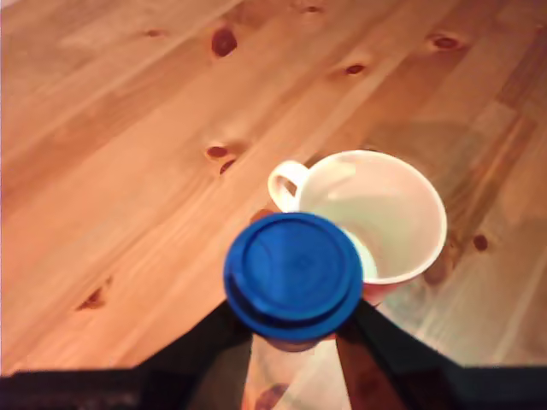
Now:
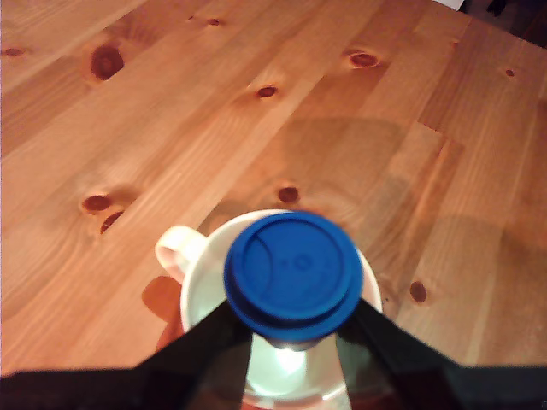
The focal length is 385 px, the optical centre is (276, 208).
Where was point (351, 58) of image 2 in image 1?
[434, 41]
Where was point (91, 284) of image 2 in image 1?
[213, 210]
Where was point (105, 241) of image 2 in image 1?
[223, 180]
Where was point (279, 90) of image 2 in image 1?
[365, 68]
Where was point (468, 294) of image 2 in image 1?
[527, 249]
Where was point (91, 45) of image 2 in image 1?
[212, 29]
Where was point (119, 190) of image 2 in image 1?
[233, 143]
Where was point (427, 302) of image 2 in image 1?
[488, 251]
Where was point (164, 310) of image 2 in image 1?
hidden
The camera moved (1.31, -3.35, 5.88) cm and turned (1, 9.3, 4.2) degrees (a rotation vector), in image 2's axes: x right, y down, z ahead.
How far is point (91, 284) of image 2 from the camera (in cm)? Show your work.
Match in image 1: (213, 210)
Lens distortion: small
Without the rotation = (213, 210) rotated by (-1, -9.3, -4.2) degrees = (147, 224)
Disparity in y = 224 - 284 = -60 px
Pixels from centre = 224 - 208 = 16 px
Depth = (focal length * move down - pixels from centre * move ahead) / disparity = (385 * (-3.35) - 16 * 5.88) / (-60) = (-1289.75 - 94.08) / (-60) = -1383.83 / (-60) = 23.1 cm
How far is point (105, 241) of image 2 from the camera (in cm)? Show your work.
Match in image 1: (223, 180)
Lens distortion: small
Without the rotation = (223, 180) rotated by (-1, -9.3, -4.2) degrees = (156, 192)
Disparity in x = 156 - 105 = 51 px
Pixels from centre = 156 - 276 = -120 px
Depth = (focal length * move right - pixels from centre * move ahead) / disparity = (385 * 1.31 - (-120) * 5.88) / 51 = (504.35 - (-705.6)) / 51 = 1209.95 / 51 = 23.7 cm
